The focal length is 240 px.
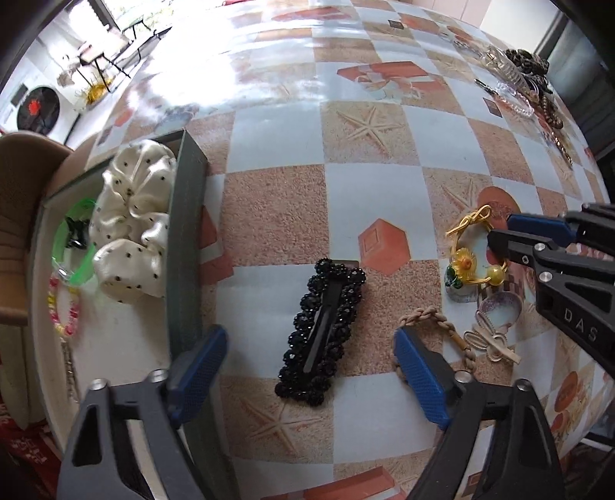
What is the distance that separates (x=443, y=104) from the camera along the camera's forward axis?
0.151m

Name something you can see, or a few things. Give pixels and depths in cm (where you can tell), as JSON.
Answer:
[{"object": "cream polka-dot satin scrunchie", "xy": [132, 227], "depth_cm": 10.8}, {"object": "tan braided cord hair tie", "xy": [441, 321]}, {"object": "black beaded hair clip", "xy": [321, 332], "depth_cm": 11.6}, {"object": "dark green tray", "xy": [184, 239], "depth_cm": 11.4}]

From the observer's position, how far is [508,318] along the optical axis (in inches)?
4.62

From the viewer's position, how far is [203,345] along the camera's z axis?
8.9 centimetres

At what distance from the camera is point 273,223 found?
5.33 inches

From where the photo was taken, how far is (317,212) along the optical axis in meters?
0.136

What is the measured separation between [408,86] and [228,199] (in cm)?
18.4

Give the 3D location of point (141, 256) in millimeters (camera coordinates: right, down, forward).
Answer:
(-81, -3, 93)

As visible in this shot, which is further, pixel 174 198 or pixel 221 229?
pixel 221 229

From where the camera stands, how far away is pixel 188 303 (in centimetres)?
11.2

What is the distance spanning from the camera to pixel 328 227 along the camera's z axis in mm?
134

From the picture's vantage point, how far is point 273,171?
14.3 cm

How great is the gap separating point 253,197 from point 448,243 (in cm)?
12.4

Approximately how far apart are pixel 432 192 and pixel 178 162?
0.155 meters

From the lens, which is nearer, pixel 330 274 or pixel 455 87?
pixel 330 274

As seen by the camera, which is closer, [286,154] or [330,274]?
[330,274]

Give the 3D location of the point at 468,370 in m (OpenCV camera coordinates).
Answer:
(0.100, 0.068, 0.114)

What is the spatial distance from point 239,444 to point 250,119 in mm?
226
